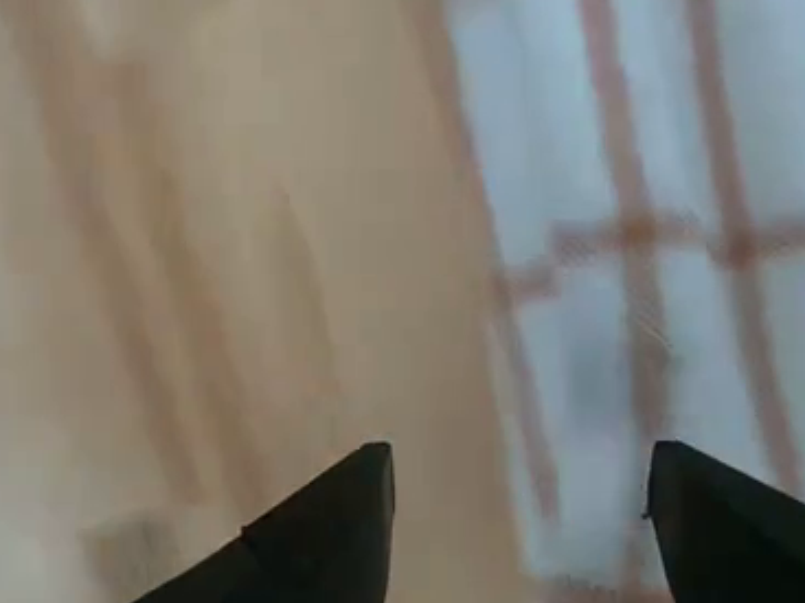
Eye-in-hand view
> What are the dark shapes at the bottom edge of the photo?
gripper fingers
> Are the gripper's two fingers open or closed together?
The gripper's fingers are open, with a gap between them.
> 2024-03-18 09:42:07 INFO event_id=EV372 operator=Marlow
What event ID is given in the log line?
EV372
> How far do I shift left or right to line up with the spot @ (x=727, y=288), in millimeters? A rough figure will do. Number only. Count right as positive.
48
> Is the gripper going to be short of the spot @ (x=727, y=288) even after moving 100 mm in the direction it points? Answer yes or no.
no
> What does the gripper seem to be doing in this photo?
hovering over a surface
